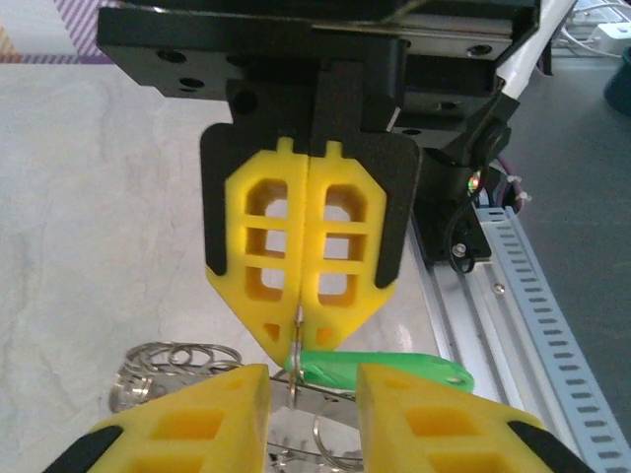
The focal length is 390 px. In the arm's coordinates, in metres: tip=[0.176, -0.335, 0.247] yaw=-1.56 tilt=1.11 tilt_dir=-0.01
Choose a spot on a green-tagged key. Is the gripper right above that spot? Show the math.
Green-tagged key: at (340, 368)
Where the gripper would land: (310, 406)
Offset right in the image ~ 0.007 m
Offset up in the image ~ 0.005 m
Image right, in the arm's axes = (cos(yaw), sin(yaw)) = (cos(-1.56), sin(-1.56)) = (0.011, -1.000)
Image up, in the arm's axes = (-sin(yaw), cos(yaw)) = (1.000, 0.011)
Move = offset right * image right + offset up * image up = 0.007 * (0.011, -1.000) + 0.005 * (1.000, 0.011) = (0.005, -0.007) m
Target = tip + move = (0.176, -0.335) + (0.005, -0.007) = (0.181, -0.342) m
Distance to move = sqrt(0.005**2 + (-0.007)**2) = 0.009 m
Lined up (within 0.02 m)? 0.009 < 0.02, so yes
